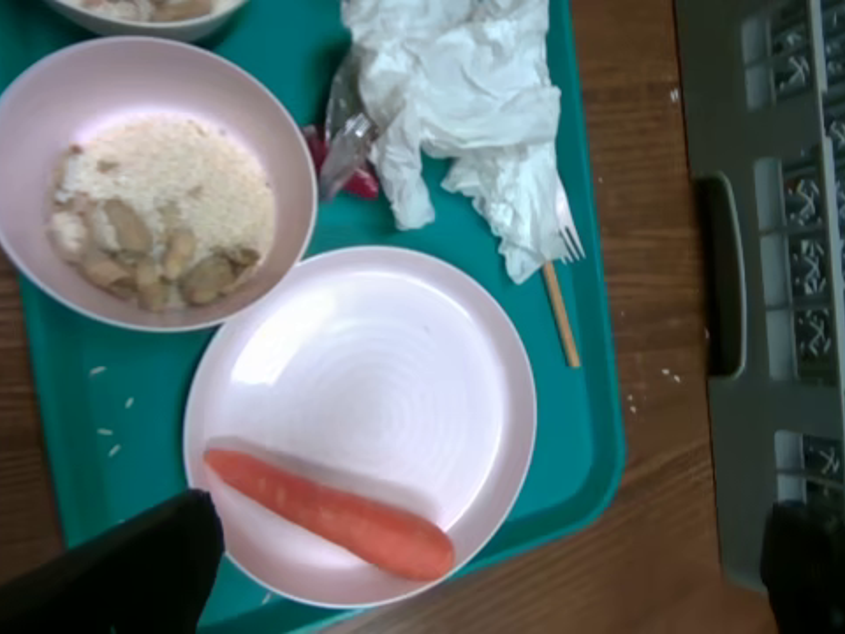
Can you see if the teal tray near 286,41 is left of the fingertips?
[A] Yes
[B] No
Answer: [A]
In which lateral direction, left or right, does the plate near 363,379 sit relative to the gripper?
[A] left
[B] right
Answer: [A]
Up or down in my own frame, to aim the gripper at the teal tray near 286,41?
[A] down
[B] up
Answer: [B]
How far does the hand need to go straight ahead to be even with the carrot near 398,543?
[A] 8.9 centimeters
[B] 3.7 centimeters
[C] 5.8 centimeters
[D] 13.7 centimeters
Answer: [D]
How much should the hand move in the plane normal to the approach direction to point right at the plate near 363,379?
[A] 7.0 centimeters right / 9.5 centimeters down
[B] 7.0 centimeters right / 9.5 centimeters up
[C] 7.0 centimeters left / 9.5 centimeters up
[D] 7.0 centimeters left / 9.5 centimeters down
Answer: [D]
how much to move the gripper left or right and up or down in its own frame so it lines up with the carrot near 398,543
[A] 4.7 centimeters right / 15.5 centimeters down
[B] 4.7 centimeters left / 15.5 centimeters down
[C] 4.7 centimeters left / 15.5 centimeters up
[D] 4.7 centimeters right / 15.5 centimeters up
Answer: [B]
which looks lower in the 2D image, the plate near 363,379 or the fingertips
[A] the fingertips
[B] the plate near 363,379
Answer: [A]
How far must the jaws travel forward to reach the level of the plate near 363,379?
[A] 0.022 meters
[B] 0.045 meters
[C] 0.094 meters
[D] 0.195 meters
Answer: [D]
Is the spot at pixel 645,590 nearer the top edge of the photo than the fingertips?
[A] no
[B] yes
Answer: [A]
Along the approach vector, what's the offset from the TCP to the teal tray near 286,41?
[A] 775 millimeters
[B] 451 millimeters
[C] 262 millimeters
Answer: [C]
